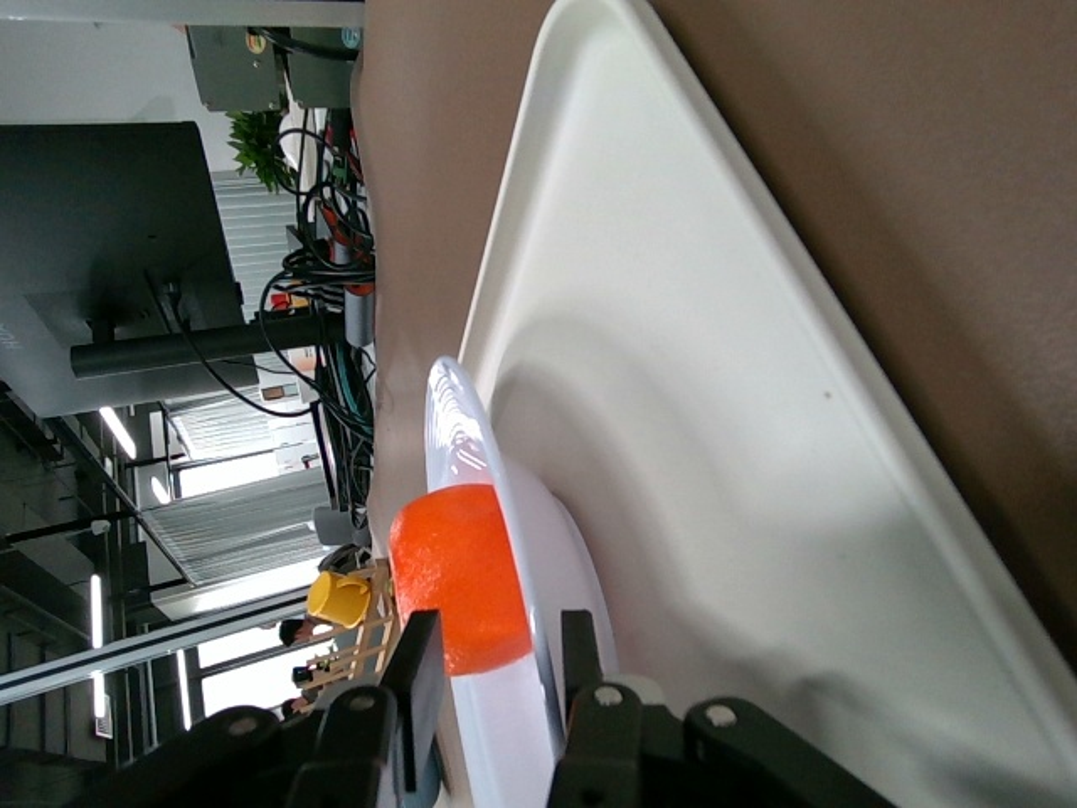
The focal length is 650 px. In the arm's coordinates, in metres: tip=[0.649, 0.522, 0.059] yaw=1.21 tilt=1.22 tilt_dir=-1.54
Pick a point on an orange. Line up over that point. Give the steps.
Orange: at (450, 554)
Going straight down, the gripper lands at: (546, 629)
Gap right in the picture ≈ -0.063 m
Gap up in the picture ≈ -0.020 m (measured parallel to the ground, though from here the point appears above the landing spot)
Picture right, in the arm's axes = (cos(yaw), sin(yaw)) = (cos(1.21), sin(1.21)) = (0.353, 0.936)
Picture up, in the arm's axes = (-sin(yaw), cos(yaw)) = (-0.936, 0.353)
Move = gap right × picture right + gap up × picture up = -0.063 × (0.353, 0.936) + (-0.020) × (-0.936, 0.353) = (-0.004, -0.066) m
Target = tip + move = (0.649, 0.522) + (-0.004, -0.066) = (0.645, 0.456) m
Length of the move = √((-0.004)² + (-0.066)²) = 0.066 m
Lined up to begin with (within 0.02 m)? 0.066 ≥ 0.02, so no
